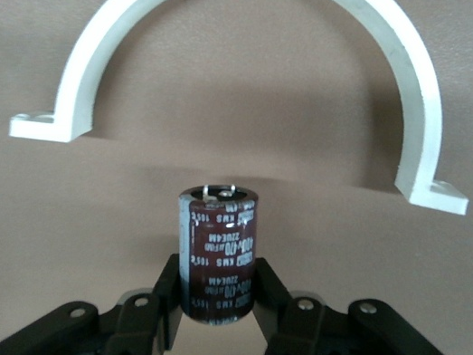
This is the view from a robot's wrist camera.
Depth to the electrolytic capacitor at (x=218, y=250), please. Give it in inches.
4.9 in
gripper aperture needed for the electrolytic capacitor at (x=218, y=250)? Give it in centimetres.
2.8 cm
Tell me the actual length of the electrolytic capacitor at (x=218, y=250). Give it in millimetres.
51 mm
